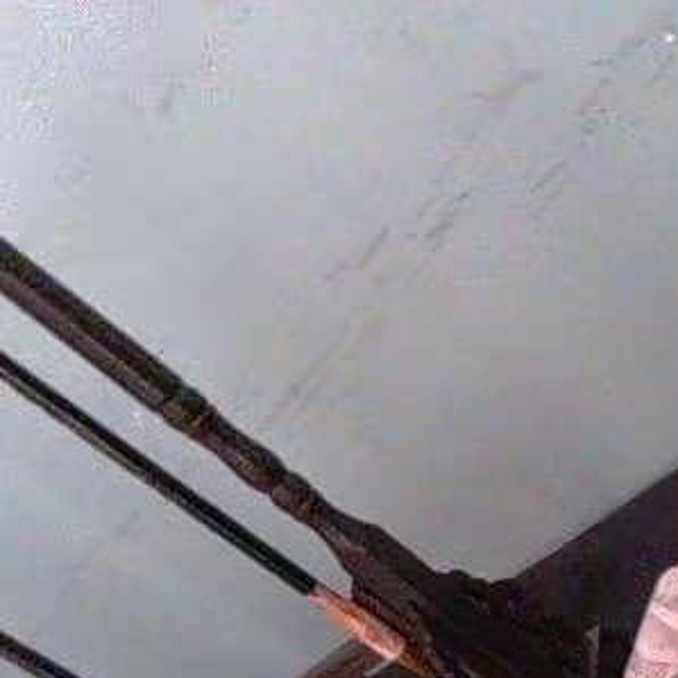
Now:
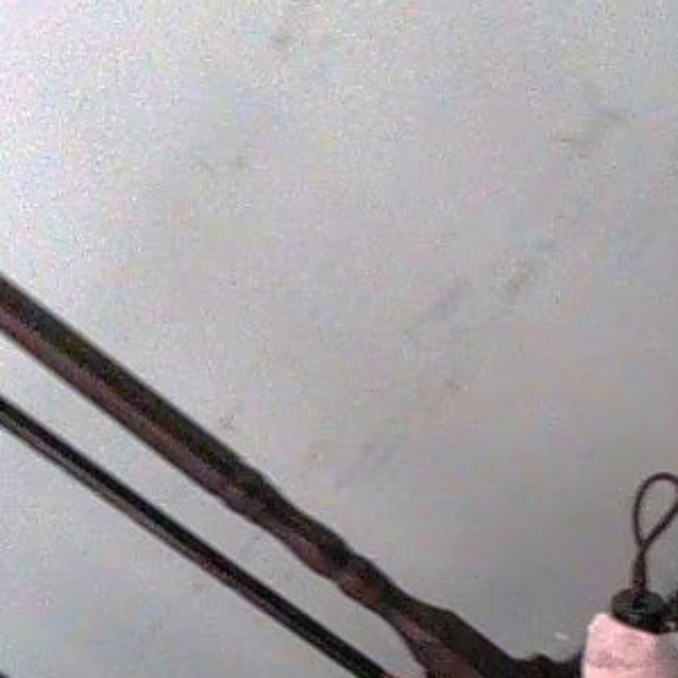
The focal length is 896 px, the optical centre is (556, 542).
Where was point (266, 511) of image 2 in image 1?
[206, 429]
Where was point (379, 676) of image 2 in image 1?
[312, 585]
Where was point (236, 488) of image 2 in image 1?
[178, 406]
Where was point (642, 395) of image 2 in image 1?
[553, 340]
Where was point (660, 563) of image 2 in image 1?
[567, 494]
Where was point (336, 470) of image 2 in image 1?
[260, 411]
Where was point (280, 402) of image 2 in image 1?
[204, 343]
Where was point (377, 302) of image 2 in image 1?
[301, 246]
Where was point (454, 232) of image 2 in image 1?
[376, 179]
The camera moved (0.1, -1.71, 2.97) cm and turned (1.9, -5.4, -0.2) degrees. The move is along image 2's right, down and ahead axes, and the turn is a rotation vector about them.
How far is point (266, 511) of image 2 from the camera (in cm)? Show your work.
Match in image 1: (206, 429)
Lens distortion: small
Without the rotation = (206, 429) rotated by (-1.9, 5.4, 0.2) degrees = (302, 461)
Shift in y = 461 - 511 = -50 px
Pixels from centre = 461 - 542 = -81 px
Depth = (focal length * move down - pixels from centre * move ahead) / shift = (896 * (-1.71) - (-81) * 2.97) / (-50) = (-1532.16 - (-240.57)) / (-50) = -1291.59 / (-50) = 25.8 cm
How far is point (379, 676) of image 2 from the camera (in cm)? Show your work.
Match in image 1: (312, 585)
Lens distortion: small
Without the rotation = (312, 585) rotated by (-1.9, 5.4, 0.2) degrees = (400, 613)
Shift in y = 613 - 676 = -63 px
Pixels from centre = 613 - 542 = 71 px
Depth = (focal length * move down - pixels from centre * move ahead) / shift = (896 * (-1.71) - 71 * 2.97) / (-63) = (-1532.16 - 210.87) / (-63) = -1743.03 / (-63) = 27.7 cm
